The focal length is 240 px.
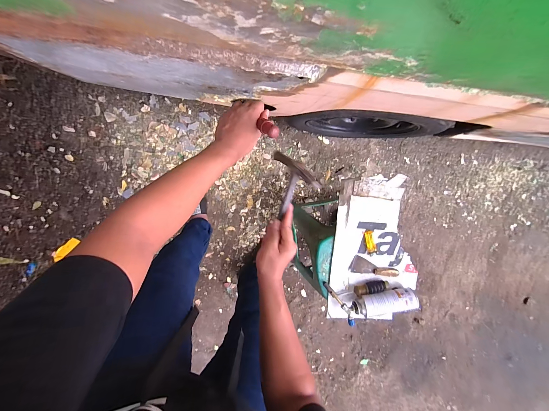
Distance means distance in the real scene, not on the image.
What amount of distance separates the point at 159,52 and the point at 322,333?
1390mm

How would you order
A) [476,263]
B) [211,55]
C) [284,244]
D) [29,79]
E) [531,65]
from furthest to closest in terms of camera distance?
[476,263] → [29,79] → [531,65] → [284,244] → [211,55]

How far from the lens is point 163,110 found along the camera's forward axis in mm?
1021

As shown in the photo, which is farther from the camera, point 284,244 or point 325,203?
point 325,203

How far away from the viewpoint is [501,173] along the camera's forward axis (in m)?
1.24

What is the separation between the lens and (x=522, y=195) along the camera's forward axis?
49.50 inches

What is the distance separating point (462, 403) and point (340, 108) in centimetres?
185.7

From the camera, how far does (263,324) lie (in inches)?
17.24

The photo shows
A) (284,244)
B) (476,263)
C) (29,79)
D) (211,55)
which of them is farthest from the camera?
(476,263)

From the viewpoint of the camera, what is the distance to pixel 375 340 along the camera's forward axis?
4.286 feet

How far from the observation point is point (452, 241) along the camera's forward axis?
1.26m

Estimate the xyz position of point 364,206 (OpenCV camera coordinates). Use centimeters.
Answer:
(26.7, 0.4, 70.9)

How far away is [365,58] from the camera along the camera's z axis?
0.950ft

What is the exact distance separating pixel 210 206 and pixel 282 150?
42.2 centimetres

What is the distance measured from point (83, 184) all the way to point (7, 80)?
481 mm

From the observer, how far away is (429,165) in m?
1.20

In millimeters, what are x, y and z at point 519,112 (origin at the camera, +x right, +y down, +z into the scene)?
(445, -170, 432)

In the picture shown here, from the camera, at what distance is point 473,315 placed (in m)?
1.32

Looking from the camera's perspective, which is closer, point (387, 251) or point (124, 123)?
point (387, 251)

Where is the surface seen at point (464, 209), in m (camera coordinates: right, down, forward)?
(0.993, 0.019, 1.240)

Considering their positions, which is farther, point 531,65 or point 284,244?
point 531,65

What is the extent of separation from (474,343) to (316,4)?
73.21 inches

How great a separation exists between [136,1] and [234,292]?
44.98 inches
